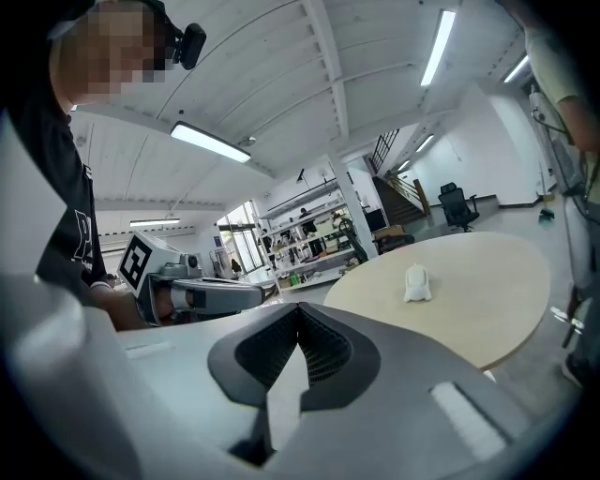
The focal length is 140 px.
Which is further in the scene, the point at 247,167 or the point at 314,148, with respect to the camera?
the point at 314,148

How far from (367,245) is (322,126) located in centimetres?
243.5

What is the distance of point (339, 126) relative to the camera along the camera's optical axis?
92.33 inches

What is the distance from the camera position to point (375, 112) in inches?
84.07

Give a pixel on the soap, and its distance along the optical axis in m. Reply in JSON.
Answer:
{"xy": [415, 281], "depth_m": 0.411}

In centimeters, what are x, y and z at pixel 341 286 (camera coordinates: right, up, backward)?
(24.0, -30.1, -77.8)

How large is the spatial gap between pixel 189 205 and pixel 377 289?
4.131 meters

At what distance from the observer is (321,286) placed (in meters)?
2.878

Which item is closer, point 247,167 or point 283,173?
point 247,167

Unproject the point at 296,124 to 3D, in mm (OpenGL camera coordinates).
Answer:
(-59, 1868, -2046)

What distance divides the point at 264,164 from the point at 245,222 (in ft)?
9.868

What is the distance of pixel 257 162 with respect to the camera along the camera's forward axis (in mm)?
2752

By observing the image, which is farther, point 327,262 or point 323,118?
point 327,262

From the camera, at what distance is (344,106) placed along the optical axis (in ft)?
5.505

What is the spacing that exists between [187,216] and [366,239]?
4768 mm

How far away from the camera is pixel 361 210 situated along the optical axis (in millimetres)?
2595

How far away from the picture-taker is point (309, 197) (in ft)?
9.556

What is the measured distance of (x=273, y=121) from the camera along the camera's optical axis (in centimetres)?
182.1
